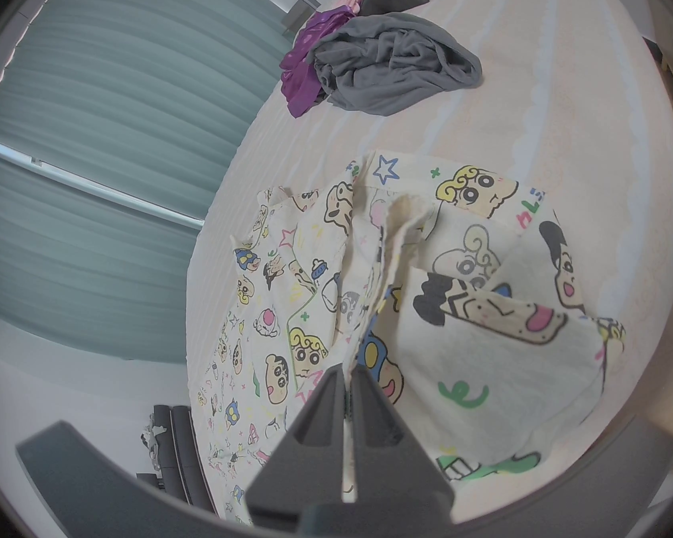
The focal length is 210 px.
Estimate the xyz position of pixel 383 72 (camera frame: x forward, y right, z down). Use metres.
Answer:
(0.184, 0.055, -0.236)

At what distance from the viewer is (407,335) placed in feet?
0.330

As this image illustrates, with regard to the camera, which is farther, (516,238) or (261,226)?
(261,226)

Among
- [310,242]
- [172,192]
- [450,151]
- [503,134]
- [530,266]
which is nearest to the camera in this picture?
[530,266]

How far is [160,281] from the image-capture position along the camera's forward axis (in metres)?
1.410

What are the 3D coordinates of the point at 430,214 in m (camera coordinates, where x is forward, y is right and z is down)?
(0.123, 0.061, -0.035)

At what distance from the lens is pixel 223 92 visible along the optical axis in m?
1.018

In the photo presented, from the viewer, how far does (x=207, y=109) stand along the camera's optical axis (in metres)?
1.025

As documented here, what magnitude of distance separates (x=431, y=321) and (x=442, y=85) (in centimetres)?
20.6

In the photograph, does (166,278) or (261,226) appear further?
(166,278)

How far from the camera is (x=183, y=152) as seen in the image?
108.2cm

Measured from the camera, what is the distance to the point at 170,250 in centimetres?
134.5

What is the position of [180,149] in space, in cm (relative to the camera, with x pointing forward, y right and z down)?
(105.7, -106.4, -79.2)

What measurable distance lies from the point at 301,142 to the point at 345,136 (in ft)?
0.432

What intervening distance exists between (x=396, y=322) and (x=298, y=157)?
32.1 cm

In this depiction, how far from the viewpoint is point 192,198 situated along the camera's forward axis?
1258mm

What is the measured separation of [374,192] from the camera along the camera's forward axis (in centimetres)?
16.5

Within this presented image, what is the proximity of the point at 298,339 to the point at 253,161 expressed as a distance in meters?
0.596

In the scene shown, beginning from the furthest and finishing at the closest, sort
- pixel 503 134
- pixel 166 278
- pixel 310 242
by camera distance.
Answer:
pixel 166 278 > pixel 310 242 > pixel 503 134

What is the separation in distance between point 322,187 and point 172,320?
7.111ft

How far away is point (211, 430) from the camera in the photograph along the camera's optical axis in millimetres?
340

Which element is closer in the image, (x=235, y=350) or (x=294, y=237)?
(x=294, y=237)

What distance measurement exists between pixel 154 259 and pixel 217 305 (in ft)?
4.743
